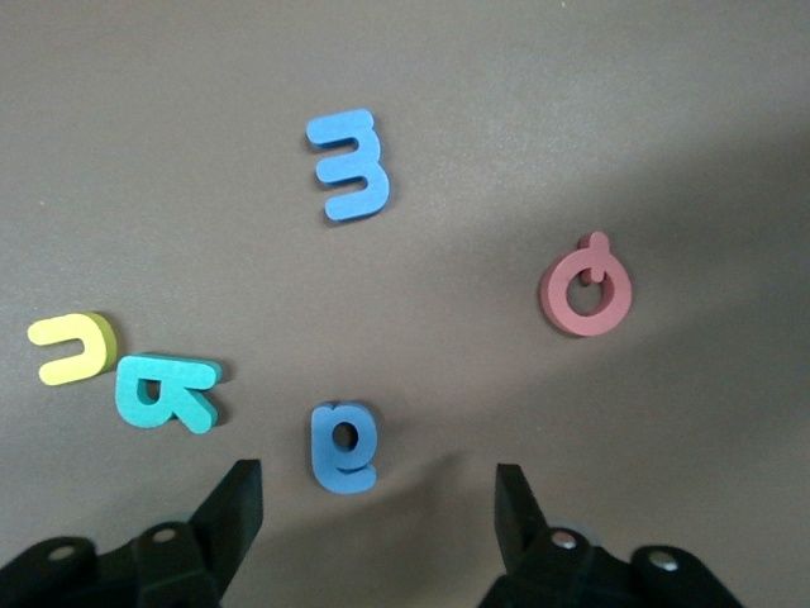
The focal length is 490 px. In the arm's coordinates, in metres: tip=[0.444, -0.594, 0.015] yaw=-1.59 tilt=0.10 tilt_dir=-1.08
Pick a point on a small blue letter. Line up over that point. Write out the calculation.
Small blue letter: pixel (344, 471)
Going straight down, the gripper lands at: (377, 476)
Gap right in the image ≈ -0.012 m
Gap up in the image ≈ 0.002 m
Image right, in the arm's axes = (cos(yaw), sin(yaw)) = (cos(-1.59), sin(-1.59)) = (-0.019, -1.000)
Image up, in the arm's axes = (-sin(yaw), cos(yaw)) = (1.000, -0.019)
Move = gap right × image right + gap up × image up = -0.012 × (-0.019, -1.000) + 0.002 × (1.000, -0.019) = (0.002, 0.012) m
New position = tip + move = (0.444, -0.594) + (0.002, 0.012) = (0.446, -0.582) m
Distance to move = √(0.002² + 0.012²) = 0.012 m
Lined up already (within 0.02 m)? 0.012 < 0.02, so yes
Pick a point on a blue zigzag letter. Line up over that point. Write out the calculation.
Blue zigzag letter: pixel (338, 129)
Going straight down, the gripper lands at: (377, 476)
Gap right in the image ≈ -0.011 m
Gap up in the image ≈ 0.125 m
Image right, in the arm's axes = (cos(yaw), sin(yaw)) = (cos(-1.59), sin(-1.59)) = (-0.019, -1.000)
Image up, in the arm's axes = (-sin(yaw), cos(yaw)) = (1.000, -0.019)
Move = gap right × image right + gap up × image up = -0.011 × (-0.019, -1.000) + 0.125 × (1.000, -0.019) = (0.125, 0.009) m
New position = tip + move = (0.444, -0.594) + (0.125, 0.009) = (0.569, -0.585) m
Distance to move = √(0.125² + 0.009²) = 0.125 m
Lined up already (within 0.02 m)? 0.125 ≥ 0.02, so no
